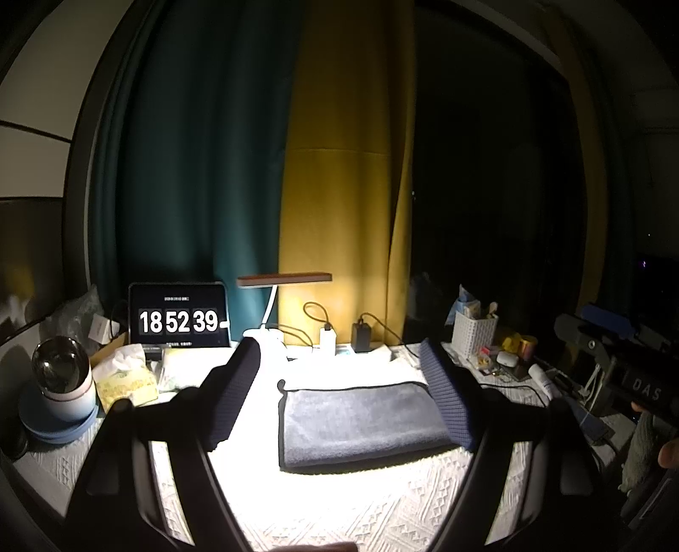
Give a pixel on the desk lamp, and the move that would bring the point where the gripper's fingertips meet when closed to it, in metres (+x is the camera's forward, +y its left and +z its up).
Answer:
(284, 279), offset (0.261, 0.081, 0.028)

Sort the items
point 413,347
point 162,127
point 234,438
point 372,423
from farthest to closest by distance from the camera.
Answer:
point 413,347 → point 162,127 → point 372,423 → point 234,438

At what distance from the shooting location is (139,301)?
1.523 ft

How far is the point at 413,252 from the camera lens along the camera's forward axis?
2.171 feet

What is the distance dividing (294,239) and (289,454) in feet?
1.44

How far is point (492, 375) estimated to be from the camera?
526 mm

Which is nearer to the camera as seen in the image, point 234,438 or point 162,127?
point 234,438

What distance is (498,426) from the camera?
0.06 m

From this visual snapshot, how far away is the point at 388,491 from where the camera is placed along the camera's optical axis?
0.25 m

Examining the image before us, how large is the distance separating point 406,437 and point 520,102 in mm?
1189

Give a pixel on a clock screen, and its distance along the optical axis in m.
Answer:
(178, 316), 0.506 m

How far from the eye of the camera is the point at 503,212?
72.2cm

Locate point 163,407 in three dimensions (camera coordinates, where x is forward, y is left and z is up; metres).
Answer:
(0.061, 0.056, -0.042)

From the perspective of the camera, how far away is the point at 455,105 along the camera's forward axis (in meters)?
0.62

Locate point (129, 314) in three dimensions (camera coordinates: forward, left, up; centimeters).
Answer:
(44.0, 46.9, -9.0)

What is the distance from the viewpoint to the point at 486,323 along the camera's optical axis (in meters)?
0.60

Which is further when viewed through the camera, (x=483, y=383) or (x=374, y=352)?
(x=374, y=352)

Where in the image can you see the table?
(348, 505)

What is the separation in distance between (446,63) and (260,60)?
1.919ft

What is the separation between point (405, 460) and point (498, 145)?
0.92 meters

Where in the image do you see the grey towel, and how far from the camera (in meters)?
[361, 418], 0.396 meters
